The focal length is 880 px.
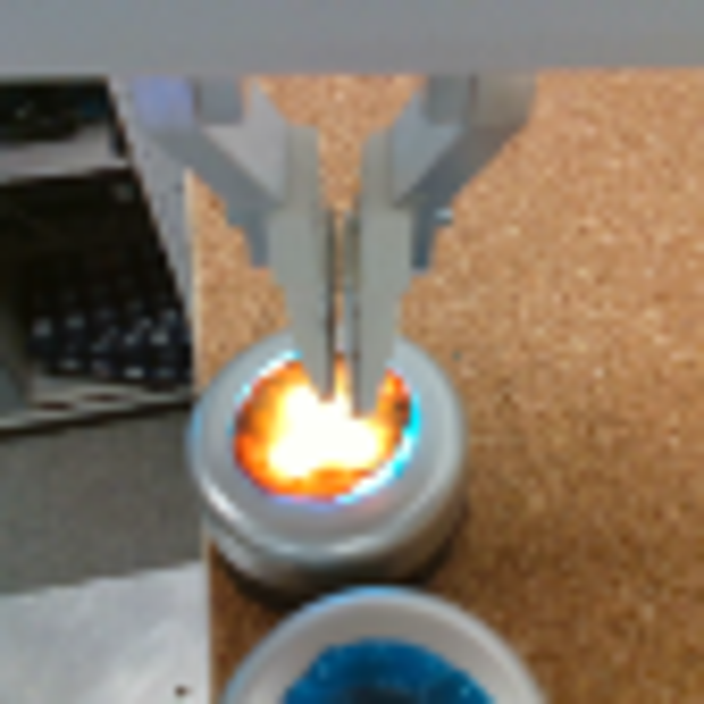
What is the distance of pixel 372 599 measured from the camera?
18.1cm

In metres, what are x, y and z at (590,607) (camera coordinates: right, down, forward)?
(0.056, 0.062, 0.216)

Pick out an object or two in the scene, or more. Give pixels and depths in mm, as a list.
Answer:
- red light lamp (339, 431): 202 mm
- matching blue-topped lamp (406, 666): 167 mm

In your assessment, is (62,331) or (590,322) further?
(62,331)

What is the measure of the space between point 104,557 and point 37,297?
59.2 centimetres

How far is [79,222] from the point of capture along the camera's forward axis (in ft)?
5.238

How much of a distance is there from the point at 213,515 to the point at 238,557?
0.038ft

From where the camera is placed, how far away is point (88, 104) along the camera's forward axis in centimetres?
142.2

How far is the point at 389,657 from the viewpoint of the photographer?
0.168m

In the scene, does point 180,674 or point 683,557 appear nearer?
point 683,557

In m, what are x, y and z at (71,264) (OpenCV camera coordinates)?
(-0.634, -0.196, 1.943)

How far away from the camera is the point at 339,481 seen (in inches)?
7.74

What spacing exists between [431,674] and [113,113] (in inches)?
55.36

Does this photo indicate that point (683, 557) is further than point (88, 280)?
No

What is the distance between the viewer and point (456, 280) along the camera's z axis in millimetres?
287

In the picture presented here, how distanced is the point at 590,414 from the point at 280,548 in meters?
0.104

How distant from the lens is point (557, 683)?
20.6cm

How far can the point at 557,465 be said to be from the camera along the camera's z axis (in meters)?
0.242
